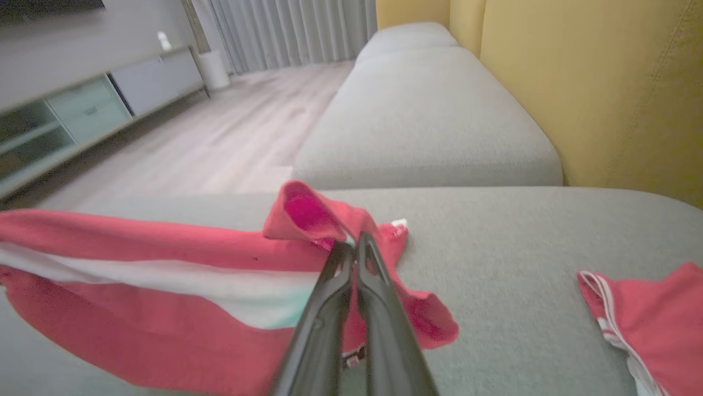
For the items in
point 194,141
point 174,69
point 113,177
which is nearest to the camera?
point 113,177

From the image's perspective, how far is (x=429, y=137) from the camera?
1.810 ft

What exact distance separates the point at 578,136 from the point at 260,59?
3.848 meters

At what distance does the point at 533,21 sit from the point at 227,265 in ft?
3.012

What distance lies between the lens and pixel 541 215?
0.321m

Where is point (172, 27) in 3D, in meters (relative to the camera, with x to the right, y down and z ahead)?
(-1.788, -1.917, 2.587)

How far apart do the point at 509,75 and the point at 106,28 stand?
2.935 meters

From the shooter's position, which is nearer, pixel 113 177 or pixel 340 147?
pixel 340 147

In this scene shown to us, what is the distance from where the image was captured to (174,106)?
270.8cm

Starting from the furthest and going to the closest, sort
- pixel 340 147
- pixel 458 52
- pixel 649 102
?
pixel 458 52 > pixel 340 147 > pixel 649 102

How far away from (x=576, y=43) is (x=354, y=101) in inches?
20.07

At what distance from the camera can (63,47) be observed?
176.2cm

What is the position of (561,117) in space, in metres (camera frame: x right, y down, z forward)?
(0.428, -0.210, 0.538)

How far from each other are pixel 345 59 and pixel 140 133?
233.2cm

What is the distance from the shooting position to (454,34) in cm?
183.7

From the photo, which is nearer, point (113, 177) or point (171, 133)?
point (113, 177)

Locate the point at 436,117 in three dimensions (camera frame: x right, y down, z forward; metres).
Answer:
(0.189, -0.227, 0.598)

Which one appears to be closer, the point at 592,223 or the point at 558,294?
the point at 558,294

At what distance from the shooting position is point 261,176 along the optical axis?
4.222 feet

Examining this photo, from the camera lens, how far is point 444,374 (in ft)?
0.648

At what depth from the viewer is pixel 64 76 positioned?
1.781 m

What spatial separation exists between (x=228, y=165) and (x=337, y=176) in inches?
43.53

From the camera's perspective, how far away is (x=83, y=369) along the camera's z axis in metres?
0.242
